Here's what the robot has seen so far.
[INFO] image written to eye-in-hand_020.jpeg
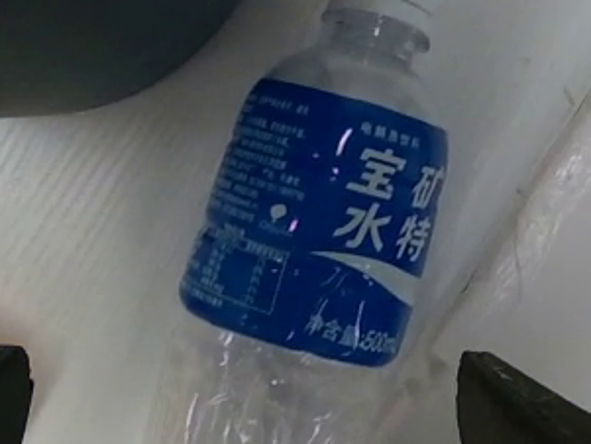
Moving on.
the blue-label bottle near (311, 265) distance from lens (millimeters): 201
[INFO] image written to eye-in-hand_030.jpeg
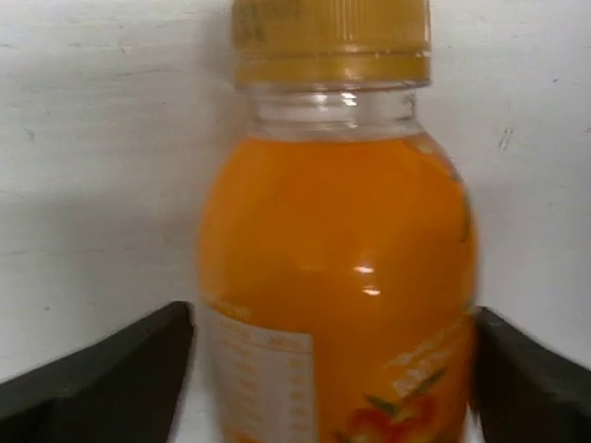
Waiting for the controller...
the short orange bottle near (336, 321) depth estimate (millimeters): 96
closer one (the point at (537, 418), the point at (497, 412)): point at (537, 418)
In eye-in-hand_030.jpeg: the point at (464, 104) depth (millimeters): 147
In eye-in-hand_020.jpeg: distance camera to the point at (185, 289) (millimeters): 221
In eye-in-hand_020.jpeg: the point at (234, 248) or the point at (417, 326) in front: point at (234, 248)
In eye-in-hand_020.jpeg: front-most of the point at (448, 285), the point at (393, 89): point at (393, 89)
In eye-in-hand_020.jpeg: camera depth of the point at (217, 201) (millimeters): 218
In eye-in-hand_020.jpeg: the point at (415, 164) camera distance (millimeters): 205
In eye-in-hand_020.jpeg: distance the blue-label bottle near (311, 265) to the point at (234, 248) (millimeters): 22
